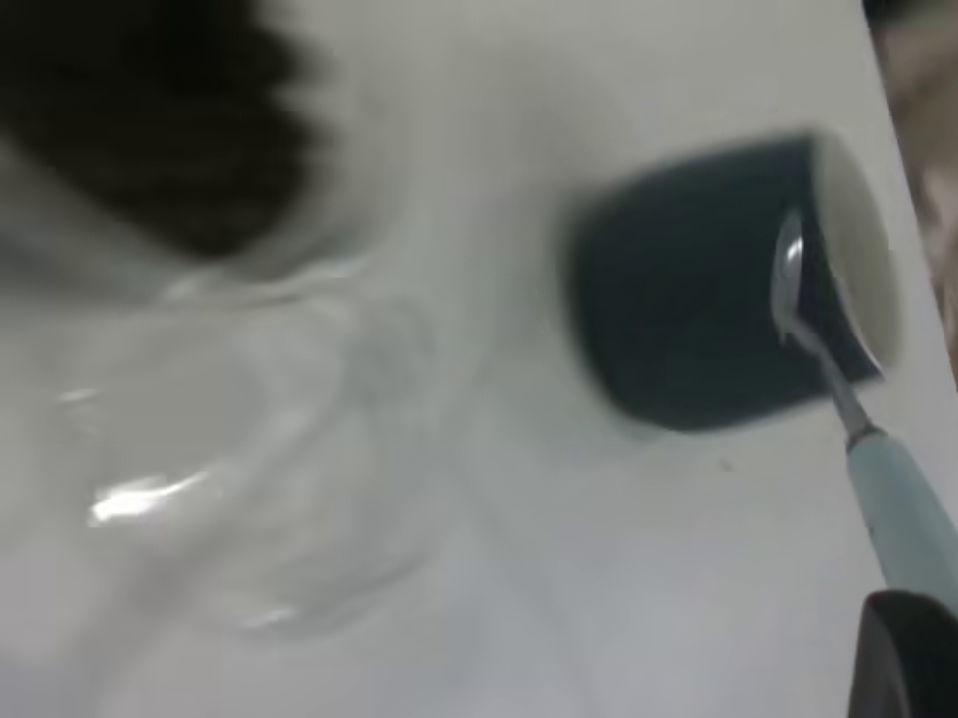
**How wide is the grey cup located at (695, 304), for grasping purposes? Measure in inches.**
approximately 4.4 in

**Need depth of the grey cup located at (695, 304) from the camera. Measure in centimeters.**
approximately 32.9 cm

